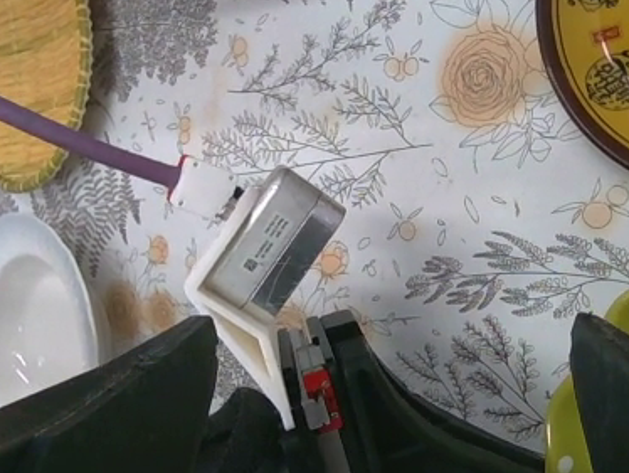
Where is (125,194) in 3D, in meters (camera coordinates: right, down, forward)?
(-0.121, -0.027, 0.449)

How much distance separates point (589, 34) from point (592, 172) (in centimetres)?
5.3

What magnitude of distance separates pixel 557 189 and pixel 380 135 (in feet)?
0.301

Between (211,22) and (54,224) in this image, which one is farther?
(54,224)

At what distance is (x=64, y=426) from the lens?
8.7cm

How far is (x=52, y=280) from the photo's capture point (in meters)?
0.479

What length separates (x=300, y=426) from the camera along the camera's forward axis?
193 millimetres

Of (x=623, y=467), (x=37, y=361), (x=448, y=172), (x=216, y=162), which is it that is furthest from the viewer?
(x=37, y=361)

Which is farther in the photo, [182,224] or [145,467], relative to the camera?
[182,224]

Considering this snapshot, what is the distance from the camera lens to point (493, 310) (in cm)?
27.8

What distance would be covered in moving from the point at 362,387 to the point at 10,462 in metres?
0.134

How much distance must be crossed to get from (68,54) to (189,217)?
15.4cm

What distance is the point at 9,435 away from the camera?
8.5 cm

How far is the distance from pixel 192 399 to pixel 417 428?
96mm

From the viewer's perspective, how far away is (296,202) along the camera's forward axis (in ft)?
0.636

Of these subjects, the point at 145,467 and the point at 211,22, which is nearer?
the point at 145,467

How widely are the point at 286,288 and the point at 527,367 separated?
0.414 feet

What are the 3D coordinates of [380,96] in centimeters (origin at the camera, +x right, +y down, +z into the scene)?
(3.2, -6.6, 31.5)

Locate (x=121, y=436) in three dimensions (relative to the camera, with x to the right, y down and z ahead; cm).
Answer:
(-2.8, 3.0, 10.2)

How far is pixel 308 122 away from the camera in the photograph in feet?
1.130

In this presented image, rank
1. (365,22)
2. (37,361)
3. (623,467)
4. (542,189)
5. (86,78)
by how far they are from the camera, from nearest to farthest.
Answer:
(623,467) → (542,189) → (365,22) → (86,78) → (37,361)

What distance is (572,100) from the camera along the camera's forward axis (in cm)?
23.7

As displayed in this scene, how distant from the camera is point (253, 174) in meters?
0.372
